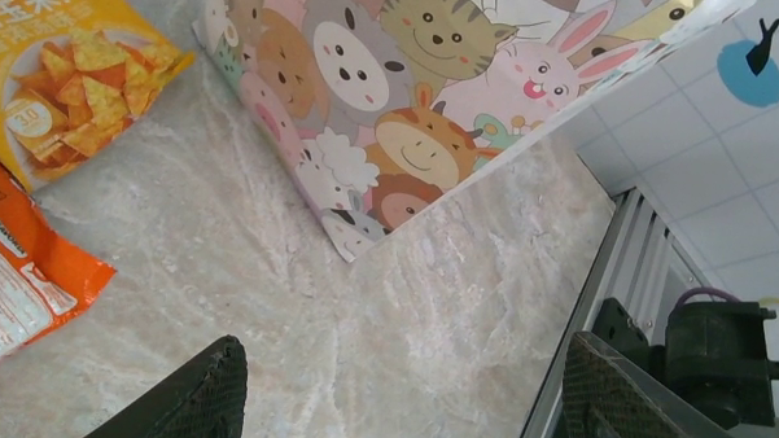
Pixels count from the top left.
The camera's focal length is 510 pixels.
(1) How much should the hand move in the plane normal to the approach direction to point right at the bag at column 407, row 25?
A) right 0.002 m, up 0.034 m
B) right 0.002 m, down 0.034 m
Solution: A
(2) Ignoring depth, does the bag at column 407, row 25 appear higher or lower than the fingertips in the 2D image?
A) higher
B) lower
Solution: A
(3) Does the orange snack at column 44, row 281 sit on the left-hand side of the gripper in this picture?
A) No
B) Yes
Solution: B
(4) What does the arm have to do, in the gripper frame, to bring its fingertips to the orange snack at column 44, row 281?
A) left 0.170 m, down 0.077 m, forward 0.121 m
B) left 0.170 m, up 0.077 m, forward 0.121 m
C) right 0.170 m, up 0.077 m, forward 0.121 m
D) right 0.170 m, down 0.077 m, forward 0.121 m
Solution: A
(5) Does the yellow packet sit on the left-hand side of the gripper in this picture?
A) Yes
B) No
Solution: A
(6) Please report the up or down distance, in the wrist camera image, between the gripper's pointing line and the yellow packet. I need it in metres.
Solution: Up 0.002 m.
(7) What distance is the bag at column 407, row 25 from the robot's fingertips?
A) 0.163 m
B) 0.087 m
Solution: A
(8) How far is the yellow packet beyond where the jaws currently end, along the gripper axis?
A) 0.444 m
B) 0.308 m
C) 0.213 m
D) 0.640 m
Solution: C
